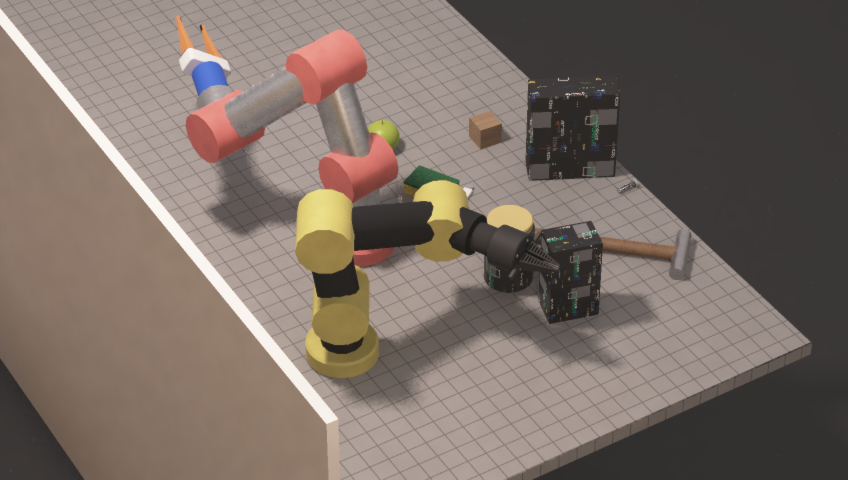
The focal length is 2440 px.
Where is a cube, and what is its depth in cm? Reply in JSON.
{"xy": [485, 130], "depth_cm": 457.7}
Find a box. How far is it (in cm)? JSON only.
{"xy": [573, 274], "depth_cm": 417.0}
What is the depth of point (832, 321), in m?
5.354
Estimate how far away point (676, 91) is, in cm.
598.9
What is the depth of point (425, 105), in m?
4.705
